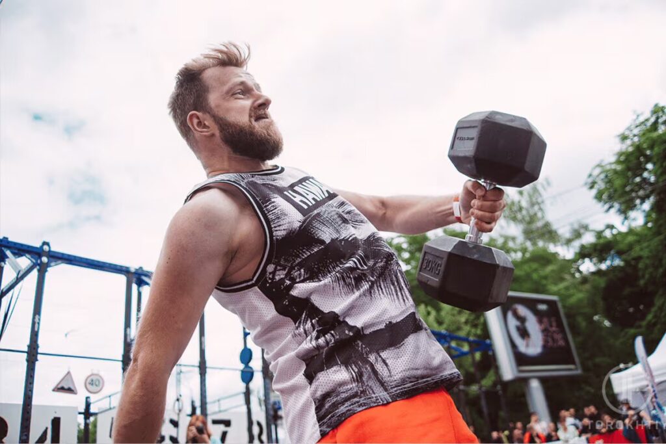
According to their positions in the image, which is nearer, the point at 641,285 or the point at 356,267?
the point at 356,267

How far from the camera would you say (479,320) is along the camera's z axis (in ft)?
58.5

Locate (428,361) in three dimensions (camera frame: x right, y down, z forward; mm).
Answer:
(242, 354, 1266)

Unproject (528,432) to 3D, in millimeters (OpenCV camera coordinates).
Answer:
(3344, 3605, 8516)

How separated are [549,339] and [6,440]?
45.5ft

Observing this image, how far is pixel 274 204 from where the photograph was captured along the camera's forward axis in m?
1.35

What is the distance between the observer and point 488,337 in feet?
58.9

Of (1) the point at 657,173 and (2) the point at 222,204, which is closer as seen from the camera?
(2) the point at 222,204

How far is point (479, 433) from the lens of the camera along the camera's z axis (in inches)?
655

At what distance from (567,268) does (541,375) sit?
5.76 metres

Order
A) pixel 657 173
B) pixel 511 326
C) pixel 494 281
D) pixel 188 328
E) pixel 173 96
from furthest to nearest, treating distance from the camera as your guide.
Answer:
pixel 511 326 > pixel 657 173 > pixel 173 96 > pixel 494 281 > pixel 188 328

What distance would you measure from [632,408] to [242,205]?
8.20 metres

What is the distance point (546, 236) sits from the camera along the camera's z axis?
1916 cm

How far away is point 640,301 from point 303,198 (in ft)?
54.3

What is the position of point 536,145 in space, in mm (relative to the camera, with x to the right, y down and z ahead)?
(622, -232, 1520)

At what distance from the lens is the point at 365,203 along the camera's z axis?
198cm

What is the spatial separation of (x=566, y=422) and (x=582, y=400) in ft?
30.5

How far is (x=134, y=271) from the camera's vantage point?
5754mm

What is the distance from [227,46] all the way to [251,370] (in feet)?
15.3

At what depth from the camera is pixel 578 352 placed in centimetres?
1777

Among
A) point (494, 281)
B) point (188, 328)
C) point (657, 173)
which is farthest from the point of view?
point (657, 173)

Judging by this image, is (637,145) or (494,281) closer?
(494,281)

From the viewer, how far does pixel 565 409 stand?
16594 millimetres
